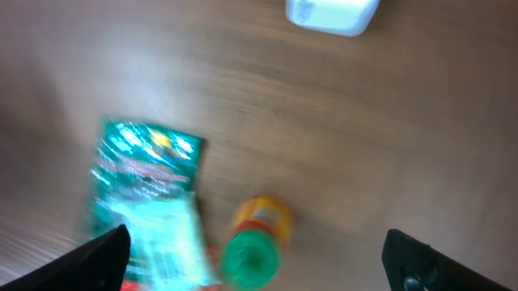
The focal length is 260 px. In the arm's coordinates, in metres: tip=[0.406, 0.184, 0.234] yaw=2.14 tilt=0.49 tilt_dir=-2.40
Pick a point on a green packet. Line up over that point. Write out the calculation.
Green packet: at (146, 157)
Going straight down, the gripper lands at: (274, 181)
Error right in the image ≈ -0.167 m
Error up in the image ≈ 0.030 m
Image right, in the arm's axes = (cos(yaw), sin(yaw)) = (cos(2.14), sin(2.14)) = (-0.539, 0.842)
Image up, in the arm's axes = (-sin(yaw), cos(yaw)) = (-0.842, -0.539)
Move = error right × image right + error up × image up = -0.167 × (-0.539, 0.842) + 0.030 × (-0.842, -0.539) = (0.065, -0.157) m
Target = tip + move = (0.406, 0.184) + (0.065, -0.157) = (0.471, 0.027) m
Distance to move = √(0.065² + (-0.157)²) = 0.170 m
Lined up before moving (within 0.02 m)? 0.170 ≥ 0.02, so no
